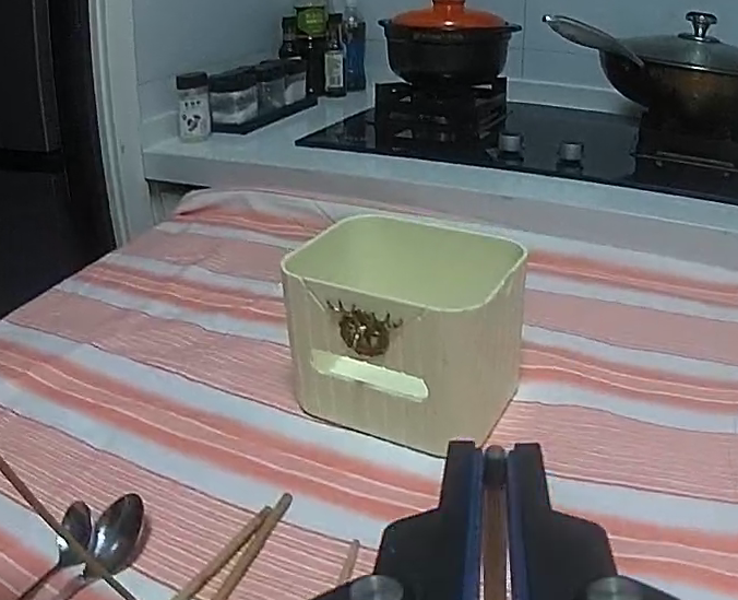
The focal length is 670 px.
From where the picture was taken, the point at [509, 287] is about 46.6 centimetres away.
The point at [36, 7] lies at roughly 97.1 centimetres from the camera.
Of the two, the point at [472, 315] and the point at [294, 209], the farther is the point at [294, 209].
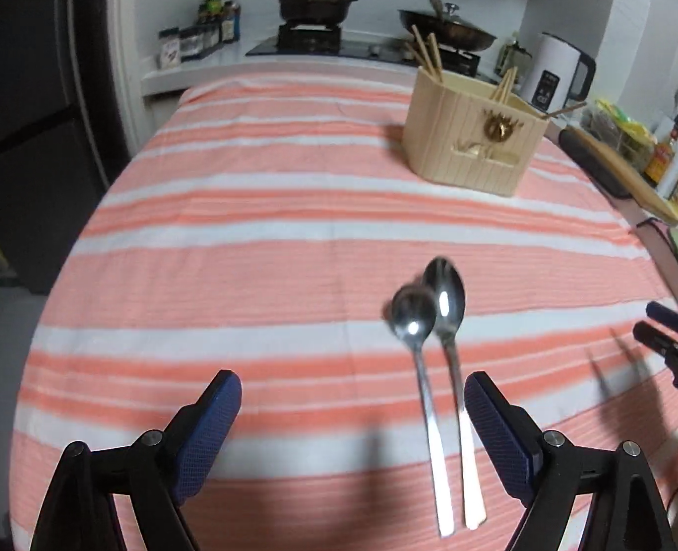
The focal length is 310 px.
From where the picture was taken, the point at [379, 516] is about 13.5 centimetres away.
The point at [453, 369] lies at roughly 20.2 centimetres from the camera.
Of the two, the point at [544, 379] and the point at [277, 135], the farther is the point at [277, 135].
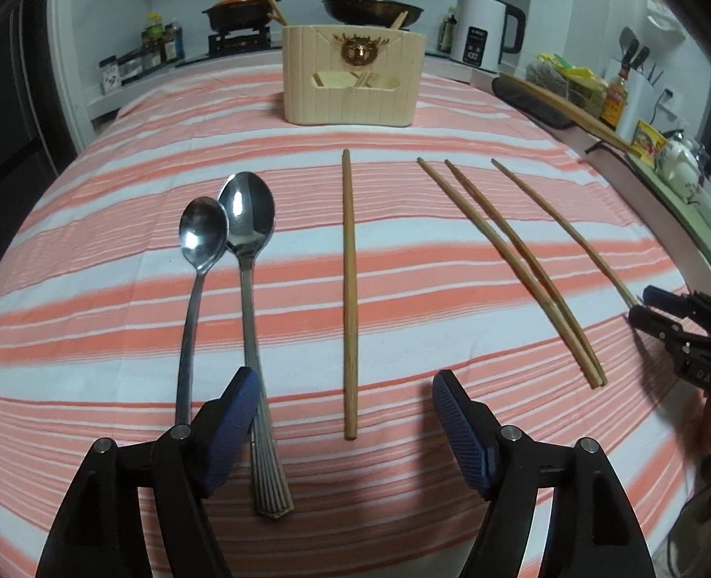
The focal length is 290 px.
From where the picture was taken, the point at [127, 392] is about 10.6 centimetres away.
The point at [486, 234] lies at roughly 19.6 centimetres from the camera.
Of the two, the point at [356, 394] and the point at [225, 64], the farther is the point at [225, 64].
